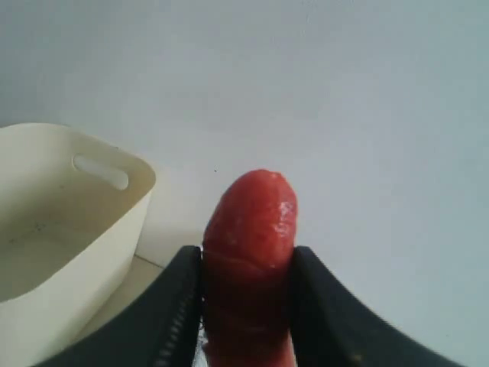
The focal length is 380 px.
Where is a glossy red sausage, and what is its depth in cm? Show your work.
Pixel: (250, 231)
Edge pixels: (203, 267), (287, 269)
Apparent span = √((287 - 203)² + (269 - 267)²) = 84 px
Physical span ≈ 2.4 cm
Depth = focal length · physical span / apparent span = 380 · 2.4 / 84 = 10.9 cm
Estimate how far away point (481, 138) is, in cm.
33.0
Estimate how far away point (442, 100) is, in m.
0.328
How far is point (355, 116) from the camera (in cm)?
35.1
